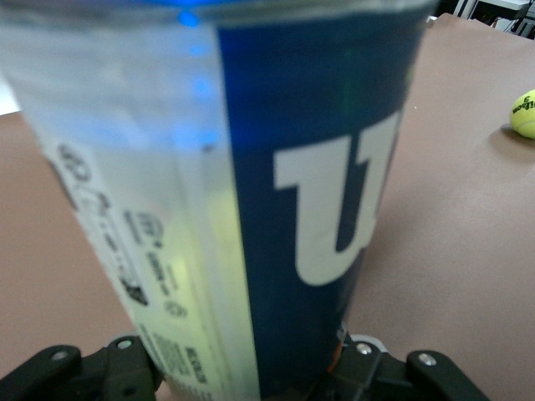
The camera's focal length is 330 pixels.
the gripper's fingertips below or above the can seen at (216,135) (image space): below
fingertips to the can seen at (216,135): 5.3 in
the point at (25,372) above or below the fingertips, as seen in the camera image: below
